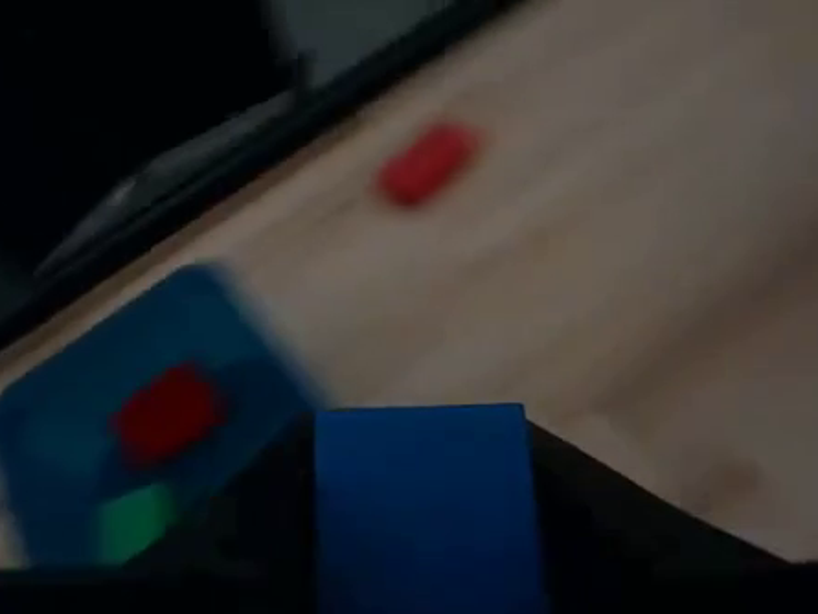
If the frame were rotated by two half-turns, where would the red block at (170, 414) sit relative to the small blue wooden cube at (427, 535), right or left?

left

To slide the red block at (170, 414) to the horizontal centre of the photo, which way should it move, left or right?

right

